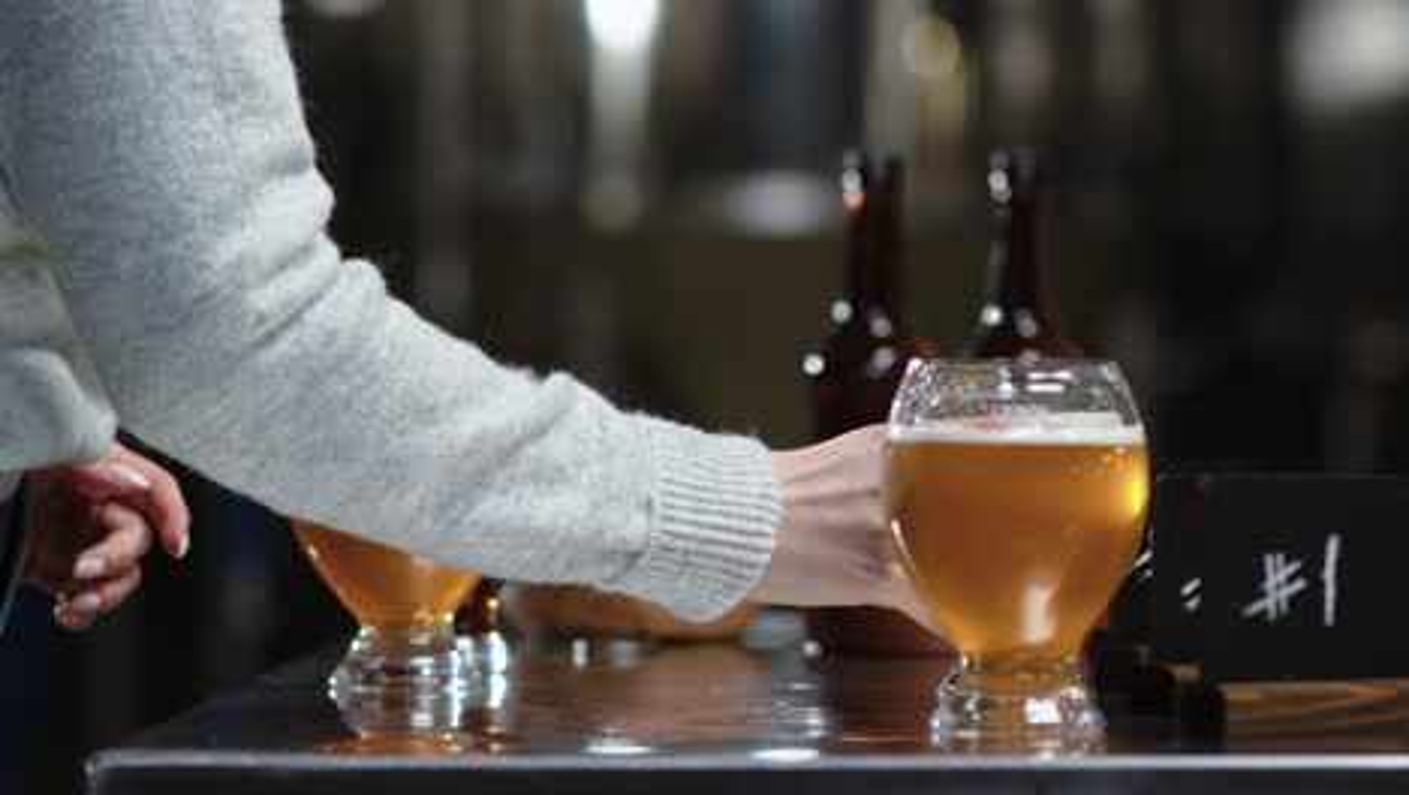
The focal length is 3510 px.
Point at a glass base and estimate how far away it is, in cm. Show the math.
Pixel: (1019, 709)
Endpoints: (940, 706), (1100, 712)
Size in the image = sqrt((1100 - 940)^2 + (712 - 706)^2) = 160 px
Physical size: about 5.7 cm
Distance = focal length * physical size / size in the image = 3510 * 5.7 / 160 = 125.0 cm
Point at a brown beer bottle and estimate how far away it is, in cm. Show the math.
Pixel: (865, 368)
Endpoints: (859, 645), (871, 158)
Size in the image = sqrt((871 - 859)^2 + (645 - 158)^2) = 487 px
Physical size: about 22.8 cm
Distance = focal length * physical size / size in the image = 3510 * 22.8 / 487 = 164.3 cm
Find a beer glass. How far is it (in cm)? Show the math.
Pixel: (1016, 534)
Endpoints: (1013, 362), (1019, 748)
Size in the image = sqrt((1019 - 1013)^2 + (748 - 362)^2) = 386 px
Physical size: about 13.7 cm
Distance = focal length * physical size / size in the image = 3510 * 13.7 / 386 = 124.6 cm
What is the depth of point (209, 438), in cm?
121.8
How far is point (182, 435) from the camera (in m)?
1.218
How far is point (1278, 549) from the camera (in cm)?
126.0
